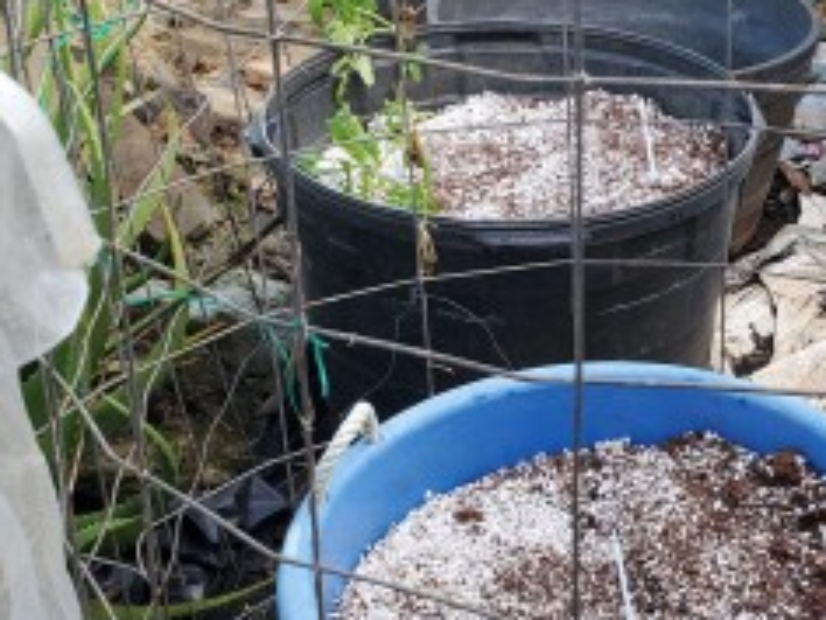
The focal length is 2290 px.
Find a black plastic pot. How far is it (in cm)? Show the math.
Location: (505, 267)
Edge pixels: (302, 264), (736, 194)
Apparent size = √((736 - 302)² + (264 - 194)²) = 440 px
True size ≈ 41.6 cm
Depth = focal length · true size / apparent size = 2290 · 41.6 / 440 = 216.5 cm
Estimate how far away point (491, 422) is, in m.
1.845
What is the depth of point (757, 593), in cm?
173.3
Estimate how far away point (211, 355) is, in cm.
241.0
